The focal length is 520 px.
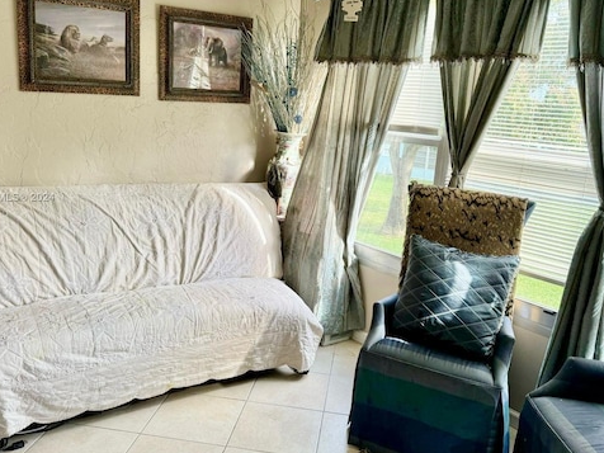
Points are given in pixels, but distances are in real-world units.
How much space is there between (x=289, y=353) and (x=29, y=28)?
2168 mm

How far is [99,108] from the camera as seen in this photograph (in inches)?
114

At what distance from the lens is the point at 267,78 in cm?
333

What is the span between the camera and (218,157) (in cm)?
341

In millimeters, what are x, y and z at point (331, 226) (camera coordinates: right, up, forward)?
(182, 3, 3178)

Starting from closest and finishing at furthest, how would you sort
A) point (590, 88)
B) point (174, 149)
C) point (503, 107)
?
point (590, 88), point (503, 107), point (174, 149)

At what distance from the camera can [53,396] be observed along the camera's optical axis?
7.18ft

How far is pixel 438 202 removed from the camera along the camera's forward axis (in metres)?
2.62

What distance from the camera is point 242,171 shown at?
3546mm

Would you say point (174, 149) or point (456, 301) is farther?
point (174, 149)

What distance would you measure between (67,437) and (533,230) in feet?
7.67

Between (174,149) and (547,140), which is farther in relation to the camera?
(174,149)

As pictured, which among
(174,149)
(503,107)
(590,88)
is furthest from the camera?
(174,149)

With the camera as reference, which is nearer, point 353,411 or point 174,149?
point 353,411

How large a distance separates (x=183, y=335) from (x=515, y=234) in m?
1.63

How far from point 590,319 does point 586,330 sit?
0.05 meters

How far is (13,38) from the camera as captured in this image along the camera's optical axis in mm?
2572

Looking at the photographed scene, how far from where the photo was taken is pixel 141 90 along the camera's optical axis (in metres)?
3.02

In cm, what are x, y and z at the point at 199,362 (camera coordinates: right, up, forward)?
(-50, -66, 256)

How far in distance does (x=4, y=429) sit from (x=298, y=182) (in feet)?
6.62

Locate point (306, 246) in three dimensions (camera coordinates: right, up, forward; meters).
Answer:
(0.03, -0.12, 3.19)

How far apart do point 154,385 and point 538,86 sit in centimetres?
229

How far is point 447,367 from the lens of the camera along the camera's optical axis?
2127mm
